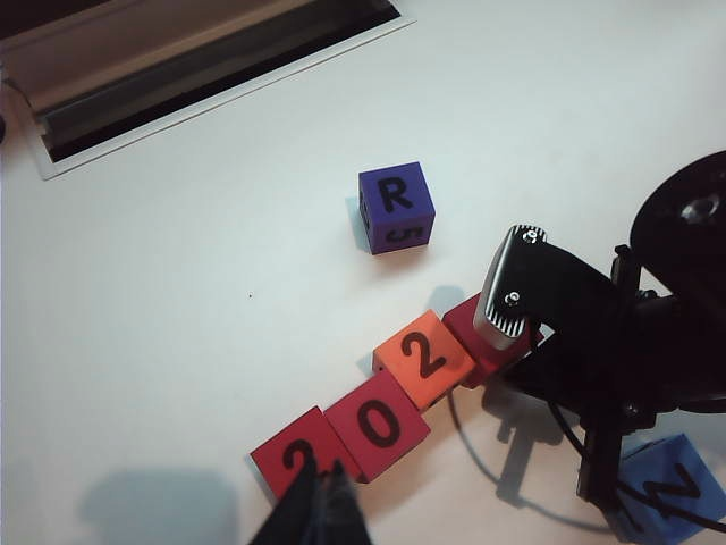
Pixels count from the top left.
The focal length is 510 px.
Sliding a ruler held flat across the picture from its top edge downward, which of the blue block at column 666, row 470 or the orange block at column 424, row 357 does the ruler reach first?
The orange block

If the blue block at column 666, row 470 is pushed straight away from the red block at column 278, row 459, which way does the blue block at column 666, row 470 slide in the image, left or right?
Right

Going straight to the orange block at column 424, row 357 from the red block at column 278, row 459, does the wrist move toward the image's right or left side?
Right

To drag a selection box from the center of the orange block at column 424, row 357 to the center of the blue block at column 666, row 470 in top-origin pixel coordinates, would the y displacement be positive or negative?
Positive

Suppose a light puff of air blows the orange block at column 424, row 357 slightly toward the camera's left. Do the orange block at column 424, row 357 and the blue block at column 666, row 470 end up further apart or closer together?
Further apart

